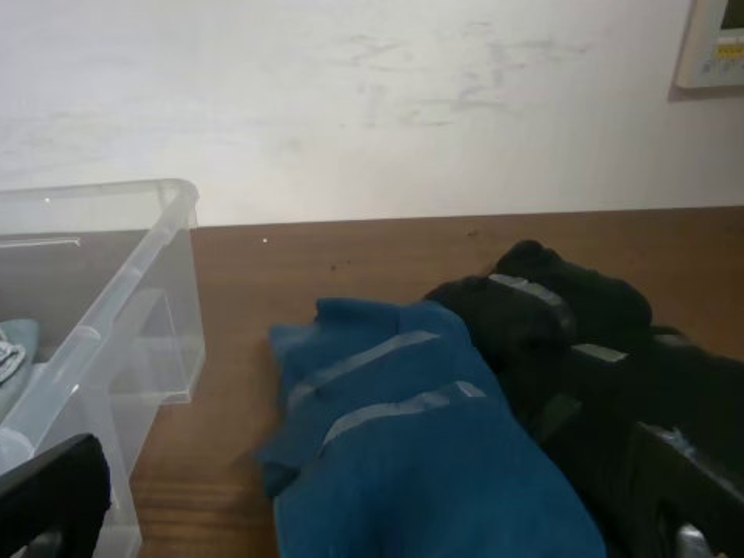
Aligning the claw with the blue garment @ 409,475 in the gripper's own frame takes 1.0 in right and 3.3 in down.
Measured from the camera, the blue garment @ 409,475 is 7.8 in away.
